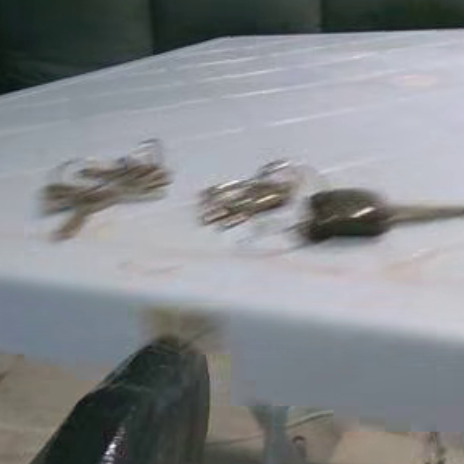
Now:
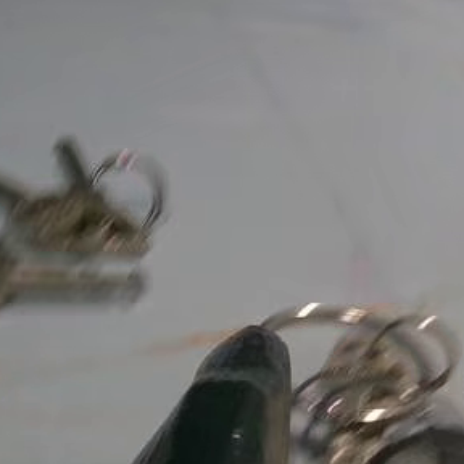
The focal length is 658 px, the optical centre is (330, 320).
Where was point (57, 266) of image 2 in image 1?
[132, 182]
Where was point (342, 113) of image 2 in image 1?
[282, 119]
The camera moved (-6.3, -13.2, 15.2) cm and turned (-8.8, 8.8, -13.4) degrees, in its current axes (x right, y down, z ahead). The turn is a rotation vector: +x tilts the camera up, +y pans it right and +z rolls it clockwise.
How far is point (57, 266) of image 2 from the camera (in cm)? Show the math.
Match in image 1: (132, 182)
Lens distortion: small
With the camera's turn undone = (132, 182) rotated by (8.8, -8.8, 13.4) degrees = (58, 0)
Parallax in y = 0 - 266 = -266 px
Pixels from centre = 0 - 320 = -320 px
Depth = (focal length × move down - pixels from centre × move ahead) / parallax = (658 × (-13.2) - (-320) × 15.2) / (-266) = (-8685.6 - (-4864)) / (-266) = -3821.6 / (-266) = 14.4 cm
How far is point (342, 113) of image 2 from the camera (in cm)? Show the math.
Match in image 1: (282, 119)
Lens distortion: small
With the camera's turn undone = (282, 119) rotated by (8.8, -8.8, 13.4) degrees = (238, -21)
Parallax in y = -21 - 113 = -134 px
Pixels from centre = -21 - 320 = -341 px
Depth = (focal length × move down - pixels from centre × move ahead) / parallax = (658 × (-13.2) - (-341) × 15.2) / (-134) = (-8685.6 - (-5183.2)) / (-134) = -3502.4 / (-134) = 26.1 cm
